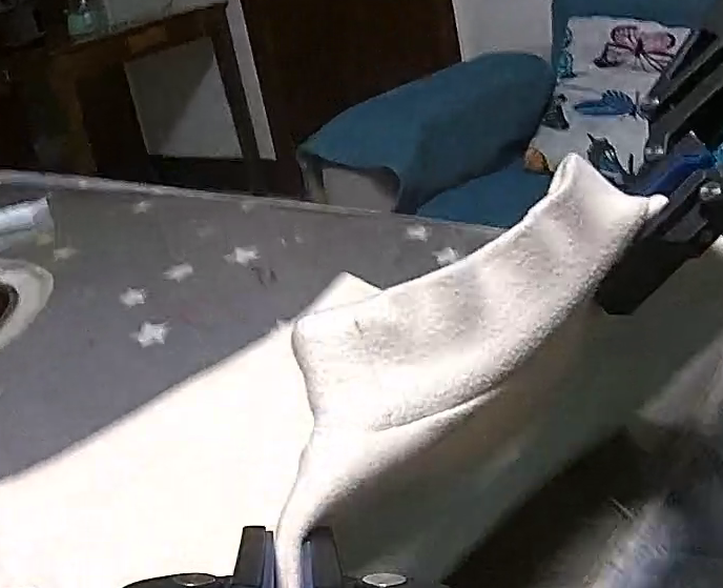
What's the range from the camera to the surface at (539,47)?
1.986 m
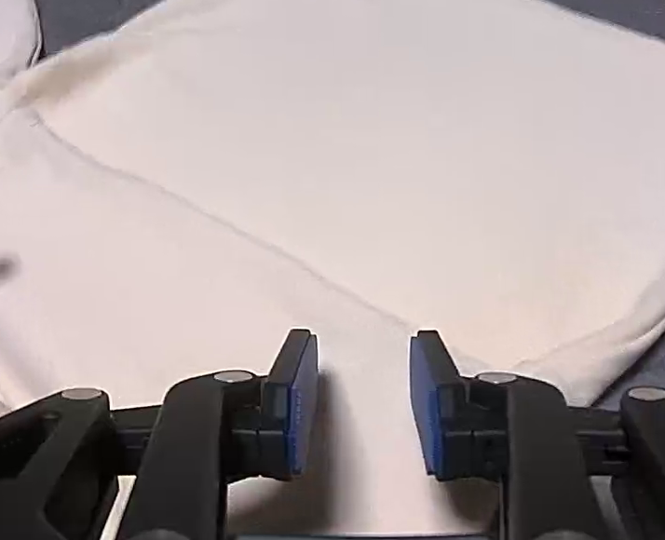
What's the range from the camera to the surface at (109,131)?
0.258 m
